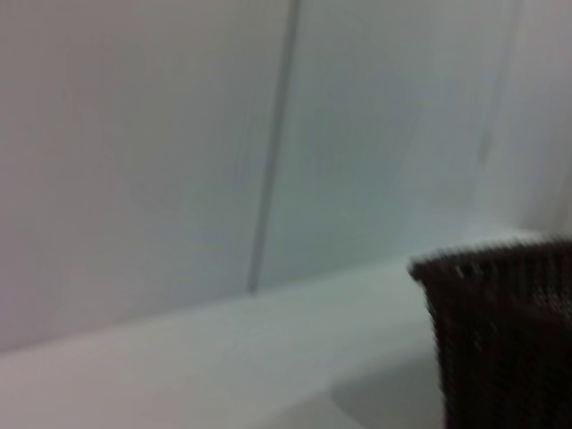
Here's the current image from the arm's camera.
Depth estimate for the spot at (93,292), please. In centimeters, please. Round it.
40 centimeters.
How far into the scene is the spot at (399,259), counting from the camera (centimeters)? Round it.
65 centimeters.
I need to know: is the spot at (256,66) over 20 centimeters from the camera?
Yes.
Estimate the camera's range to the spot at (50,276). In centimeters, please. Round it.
38 centimeters.
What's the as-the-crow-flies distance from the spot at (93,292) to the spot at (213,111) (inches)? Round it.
6 inches.
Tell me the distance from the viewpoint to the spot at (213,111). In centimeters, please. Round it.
42 centimeters.
